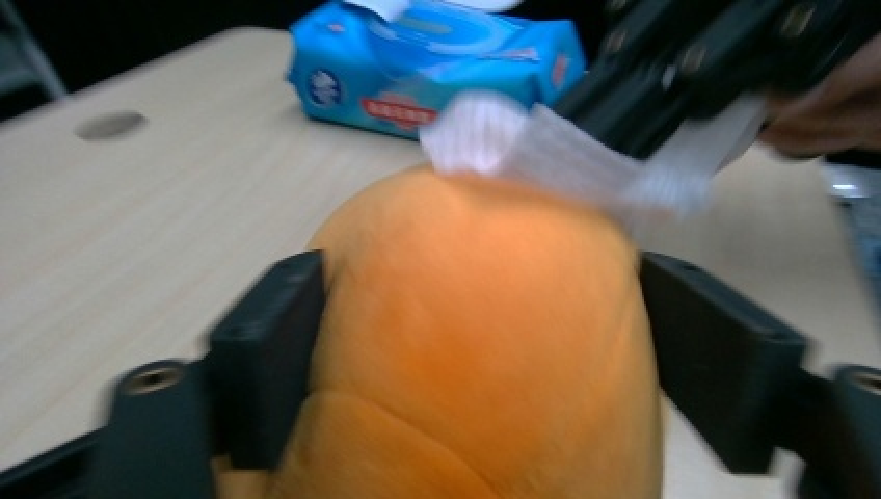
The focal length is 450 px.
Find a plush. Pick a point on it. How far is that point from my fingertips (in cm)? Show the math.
Where the fingertips would meet: at (478, 279), depth ≈ 11.4 cm
Plush: at (485, 398), depth ≈ 7.0 cm
Forward = object depth - fingertip depth = 7.0 - 11.4 = -4.4 cm
Right of the fingertips ≈ -0.3 cm
Down from the fingertips ≈ 1.5 cm
Total distance = √(forward² + right² + down²) = √((-4.4)² + (-0.3)² + 1.5²) = 4.7 cm
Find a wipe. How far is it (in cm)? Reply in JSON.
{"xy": [497, 140], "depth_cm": 11.6}
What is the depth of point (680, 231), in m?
0.257
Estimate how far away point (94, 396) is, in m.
0.187
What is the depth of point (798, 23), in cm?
11.6
